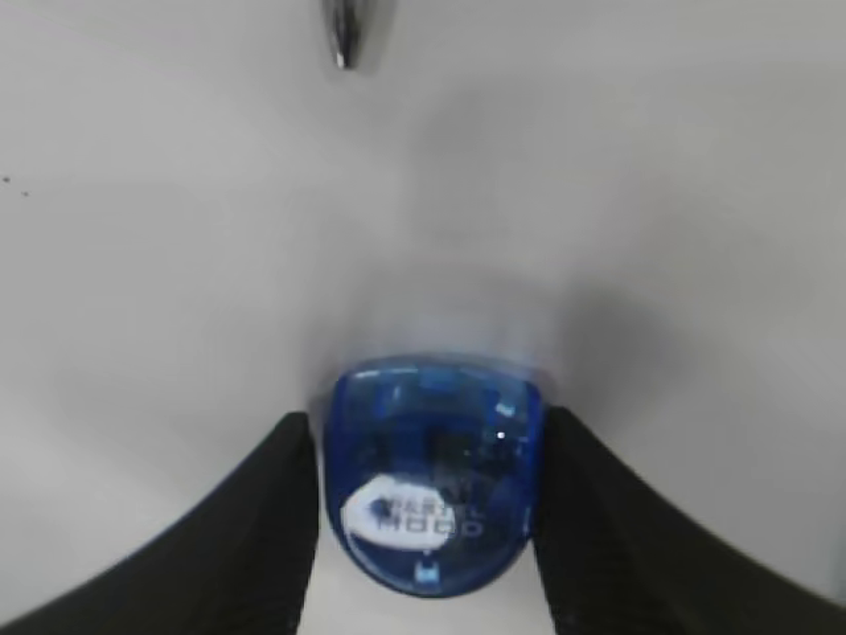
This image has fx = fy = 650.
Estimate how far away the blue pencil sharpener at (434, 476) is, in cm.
10.7
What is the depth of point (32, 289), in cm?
12.5
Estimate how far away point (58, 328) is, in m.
0.128
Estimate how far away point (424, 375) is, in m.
0.108
